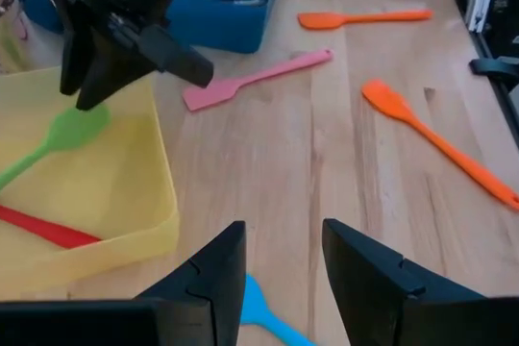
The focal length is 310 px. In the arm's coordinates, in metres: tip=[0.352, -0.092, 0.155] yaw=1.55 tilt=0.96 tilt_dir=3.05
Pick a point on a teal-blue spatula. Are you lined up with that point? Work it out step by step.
Teal-blue spatula: at (258, 315)
Where the gripper would land if it went straight down: (248, 316)
Error right in the image ≈ 0.007 m
Error up in the image ≈ 0.001 m
Image right, in the arm's axes = (cos(yaw), sin(yaw)) = (cos(1.55), sin(1.55)) = (0.021, 1.000)
Image up, in the arm's axes = (-sin(yaw), cos(yaw)) = (-1.000, 0.021)
Move = error right × image right + error up × image up = 0.007 × (0.021, 1.000) + 0.001 × (-1.000, 0.021) = (-0.001, 0.007) m
Target = tip + move = (0.352, -0.092) + (-0.001, 0.007) = (0.351, -0.085) m
Distance to move = √((-0.001)² + 0.007²) = 0.007 m
Lined up (within 0.02 m)? 0.007 < 0.02, so yes
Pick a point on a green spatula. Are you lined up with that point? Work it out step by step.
Green spatula: at (76, 126)
Where the gripper would land if it went straight down: (248, 316)
Error right in the image ≈ -0.175 m
Error up in the image ≈ 0.171 m
Image right, in the arm's axes = (cos(yaw), sin(yaw)) = (cos(1.55), sin(1.55)) = (0.021, 1.000)
Image up, in the arm's axes = (-sin(yaw), cos(yaw)) = (-1.000, 0.021)
Move = error right × image right + error up × image up = -0.175 × (0.021, 1.000) + 0.171 × (-1.000, 0.021) = (-0.175, -0.171) m
Target = tip + move = (0.352, -0.092) + (-0.175, -0.171) = (0.177, -0.263) m
Distance to move = √((-0.175)² + (-0.171)²) = 0.245 m
Lined up (within 0.02 m)? 0.245 ≥ 0.02, so no
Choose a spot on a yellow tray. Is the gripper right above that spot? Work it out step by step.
Yellow tray: at (98, 188)
Where the gripper would land if it went straight down: (248, 316)
Error right in the image ≈ -0.142 m
Error up in the image ≈ 0.111 m
Image right, in the arm's axes = (cos(yaw), sin(yaw)) = (cos(1.55), sin(1.55)) = (0.021, 1.000)
Image up, in the arm's axes = (-sin(yaw), cos(yaw)) = (-1.000, 0.021)
Move = error right × image right + error up × image up = -0.142 × (0.021, 1.000) + 0.111 × (-1.000, 0.021) = (-0.114, -0.140) m
Target = tip + move = (0.352, -0.092) + (-0.114, -0.140) = (0.238, -0.232) m
Distance to move = √((-0.114)² + (-0.140)²) = 0.181 m
Lined up (within 0.02 m)? 0.181 ≥ 0.02, so no
